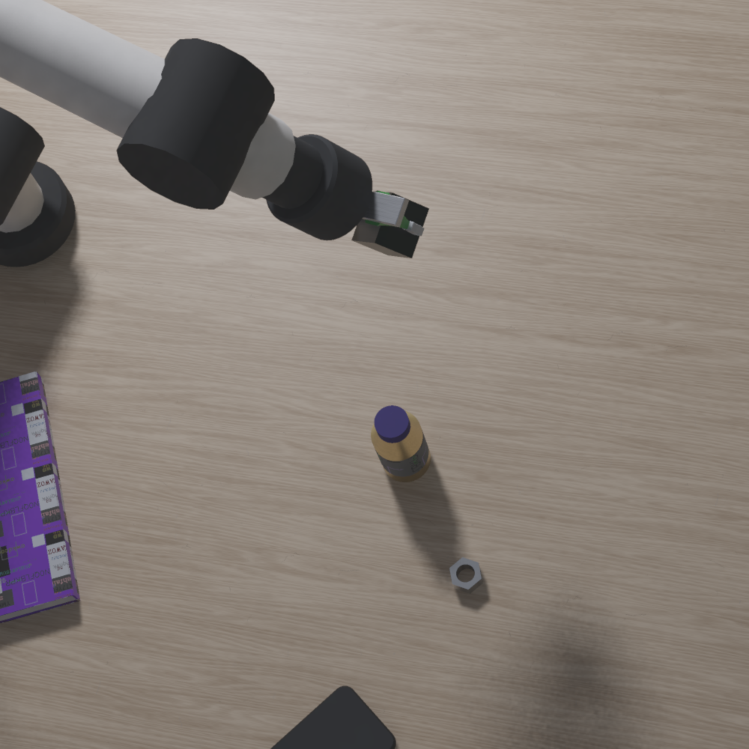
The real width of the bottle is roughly 0.04 m.
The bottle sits 1.48 m from the camera.
